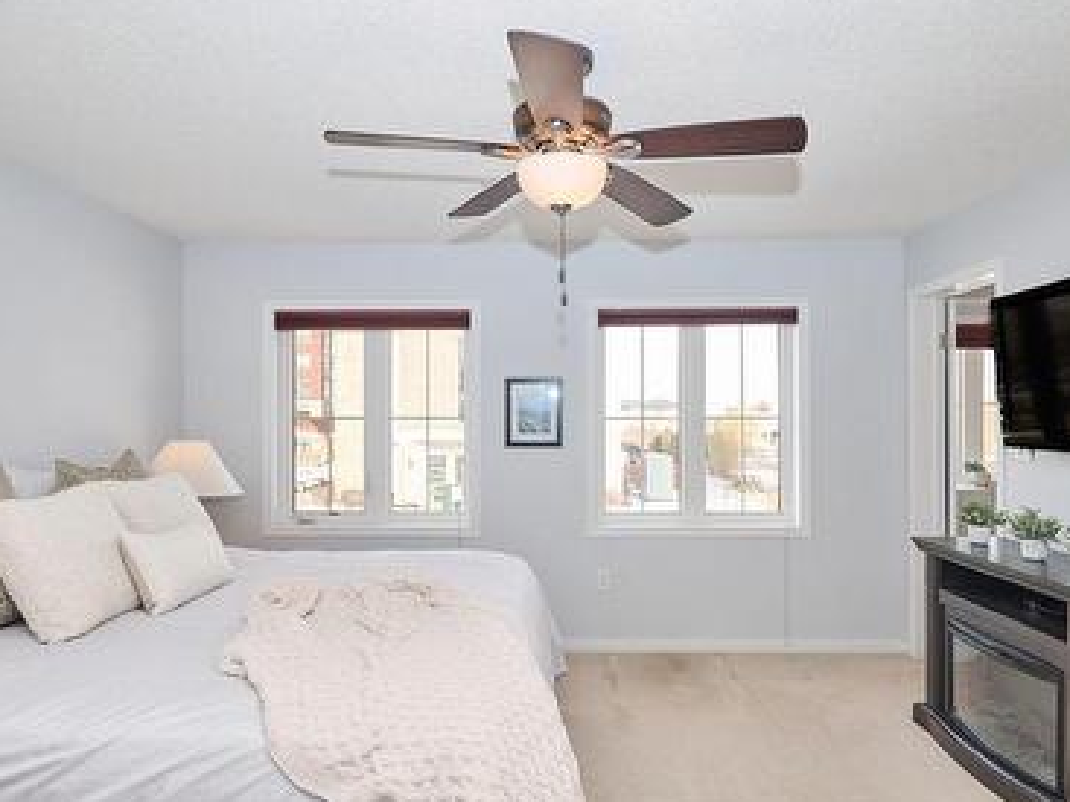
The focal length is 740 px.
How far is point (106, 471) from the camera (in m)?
2.920
